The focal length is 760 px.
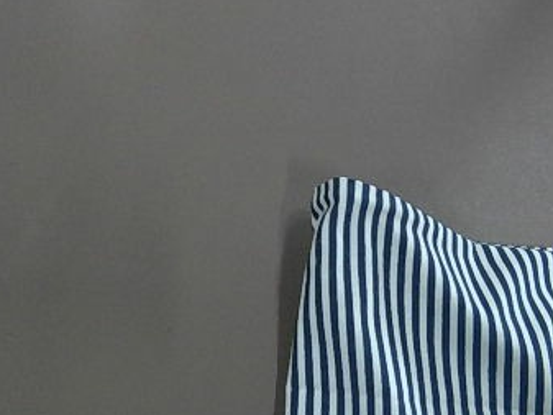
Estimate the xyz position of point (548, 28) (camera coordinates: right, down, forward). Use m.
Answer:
(0.139, -0.091, 0.389)

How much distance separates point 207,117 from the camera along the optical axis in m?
0.348

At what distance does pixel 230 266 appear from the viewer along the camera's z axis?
1.067 feet

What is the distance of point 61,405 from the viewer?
297 mm

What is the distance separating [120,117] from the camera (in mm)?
342

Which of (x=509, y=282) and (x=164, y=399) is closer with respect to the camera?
(x=164, y=399)

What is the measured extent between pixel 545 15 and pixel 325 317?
20.0cm

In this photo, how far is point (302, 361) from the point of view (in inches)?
12.29

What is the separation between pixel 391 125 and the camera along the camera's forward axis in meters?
0.358

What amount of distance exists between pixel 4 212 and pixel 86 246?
0.123ft

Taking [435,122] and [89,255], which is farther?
[435,122]

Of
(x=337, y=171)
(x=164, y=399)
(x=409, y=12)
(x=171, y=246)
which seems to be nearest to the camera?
(x=164, y=399)

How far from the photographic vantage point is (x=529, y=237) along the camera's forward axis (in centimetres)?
34.7

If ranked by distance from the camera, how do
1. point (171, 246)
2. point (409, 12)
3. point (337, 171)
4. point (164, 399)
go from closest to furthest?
point (164, 399) → point (171, 246) → point (337, 171) → point (409, 12)

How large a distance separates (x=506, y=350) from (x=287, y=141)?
13.1 centimetres

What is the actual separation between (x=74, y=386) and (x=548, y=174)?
0.761 ft

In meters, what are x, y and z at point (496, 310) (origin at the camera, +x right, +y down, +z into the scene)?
(0.094, 0.044, 0.328)

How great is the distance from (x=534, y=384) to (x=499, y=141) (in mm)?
114

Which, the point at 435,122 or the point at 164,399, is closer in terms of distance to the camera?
the point at 164,399

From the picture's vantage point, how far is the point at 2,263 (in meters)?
0.313

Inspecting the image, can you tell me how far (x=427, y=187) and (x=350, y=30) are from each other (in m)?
0.088

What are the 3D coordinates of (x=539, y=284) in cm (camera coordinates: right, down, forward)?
(11.6, 3.4, 33.7)

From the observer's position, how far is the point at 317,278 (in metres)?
0.323
